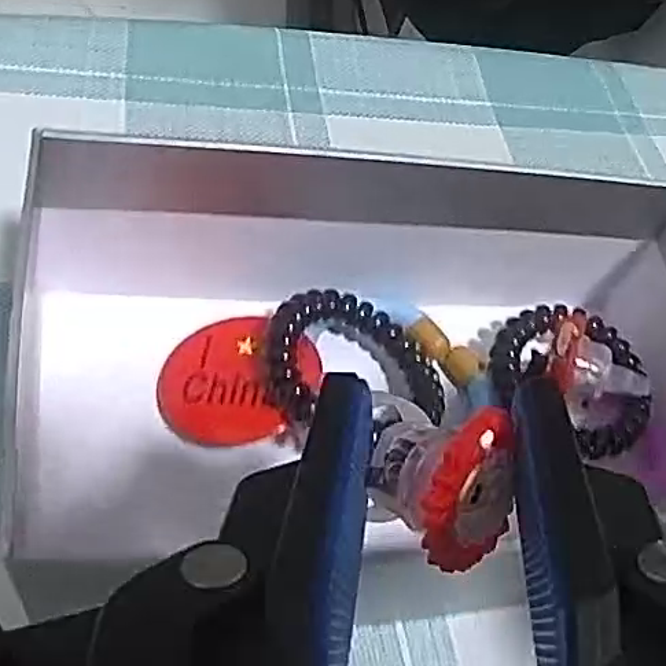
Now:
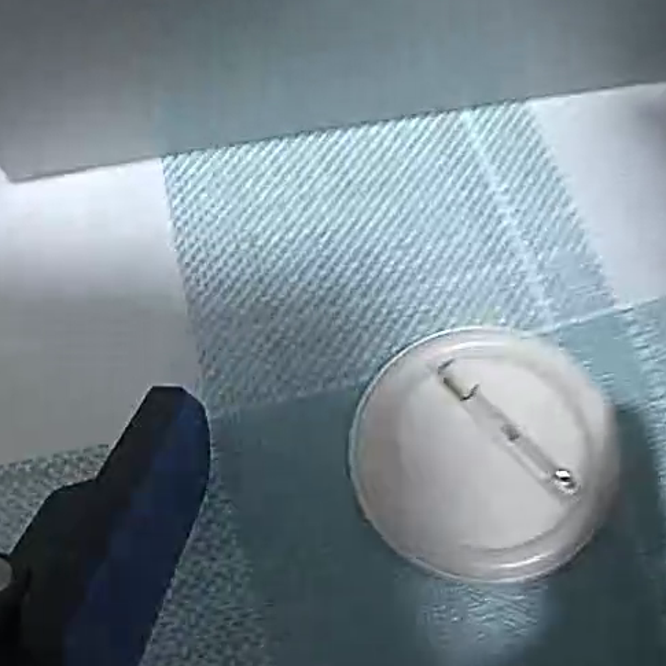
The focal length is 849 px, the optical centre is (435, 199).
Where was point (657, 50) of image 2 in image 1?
hidden
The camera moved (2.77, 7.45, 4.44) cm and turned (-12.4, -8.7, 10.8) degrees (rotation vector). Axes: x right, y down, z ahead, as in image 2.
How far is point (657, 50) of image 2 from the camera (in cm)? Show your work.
Same point in image 1: hidden, so can't triangulate
Depth ≈ 16.1 cm
